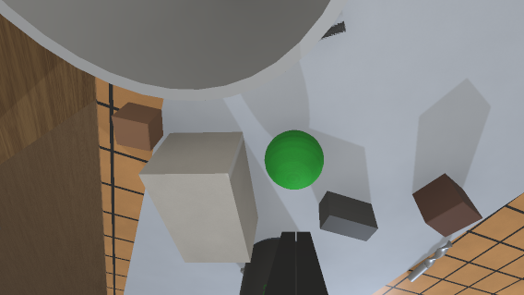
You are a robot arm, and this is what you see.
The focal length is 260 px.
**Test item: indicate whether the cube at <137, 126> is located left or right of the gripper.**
left

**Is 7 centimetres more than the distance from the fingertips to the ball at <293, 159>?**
yes

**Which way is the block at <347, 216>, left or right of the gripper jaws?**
right

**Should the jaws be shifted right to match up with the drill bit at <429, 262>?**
yes

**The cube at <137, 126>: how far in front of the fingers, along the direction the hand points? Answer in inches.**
2.6 inches

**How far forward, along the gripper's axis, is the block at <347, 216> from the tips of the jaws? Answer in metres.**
0.058 metres

